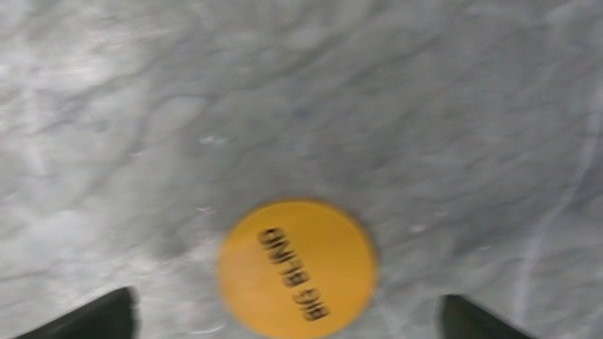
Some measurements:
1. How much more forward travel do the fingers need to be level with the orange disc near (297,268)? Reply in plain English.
The along-axis distance from the fingertips to the orange disc near (297,268) works out to 0.016m.
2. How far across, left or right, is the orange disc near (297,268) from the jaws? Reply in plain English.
Centering the tool tip on the orange disc near (297,268) calls for a sideways translation of 0.003m right.
